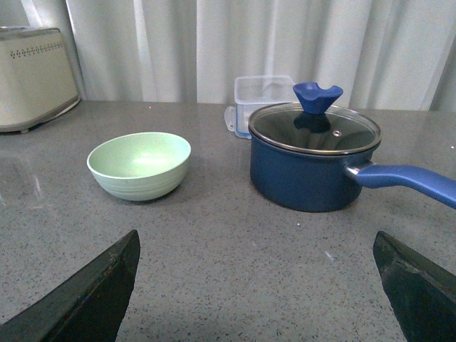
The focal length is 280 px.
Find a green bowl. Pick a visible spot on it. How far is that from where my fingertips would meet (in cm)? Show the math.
Where the fingertips would meet: at (250, 238), depth ≈ 10.0 cm
Green bowl: at (140, 164), depth ≈ 42.7 cm
Ahead = object depth − fingertip depth = 42.7 − 10.0 = 32.7 cm
Right of the fingertips ≈ -14.0 cm
Down from the fingertips ≈ -3.8 cm
Total distance = √(ahead² + right² + down²) = √(32.7² + (-14.0)² + (-3.8)²) = 35.8 cm
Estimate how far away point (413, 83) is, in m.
0.676
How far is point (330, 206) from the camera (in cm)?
34.6
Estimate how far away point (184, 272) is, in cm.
27.3
